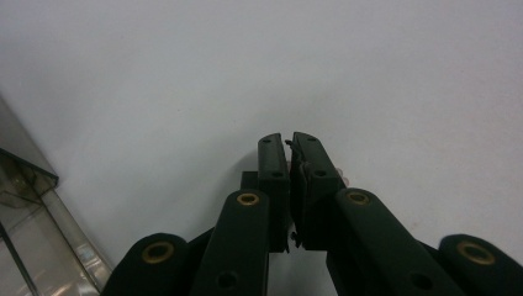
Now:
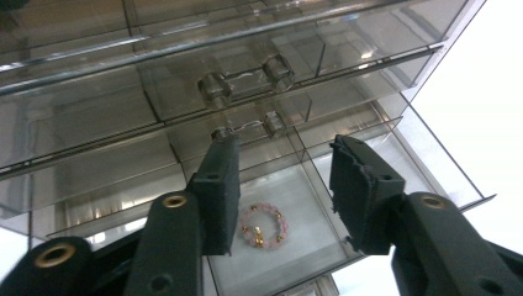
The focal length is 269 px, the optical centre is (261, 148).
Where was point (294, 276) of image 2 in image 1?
out of view
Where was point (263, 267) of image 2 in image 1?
out of view
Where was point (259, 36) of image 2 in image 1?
moved
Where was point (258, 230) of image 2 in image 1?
out of view
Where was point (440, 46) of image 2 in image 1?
out of view
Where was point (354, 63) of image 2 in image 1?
out of view
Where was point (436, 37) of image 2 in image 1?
out of view
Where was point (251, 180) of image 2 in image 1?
out of view
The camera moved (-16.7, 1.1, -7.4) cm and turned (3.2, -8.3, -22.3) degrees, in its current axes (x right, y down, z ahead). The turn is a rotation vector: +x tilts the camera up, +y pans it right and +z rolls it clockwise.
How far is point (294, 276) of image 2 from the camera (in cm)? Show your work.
Match in image 1: out of view, so can't triangulate
Estimated depth ≈ 15.1 cm
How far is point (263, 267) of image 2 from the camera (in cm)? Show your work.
Match in image 1: out of view, so can't triangulate
Estimated depth ≈ 15.3 cm
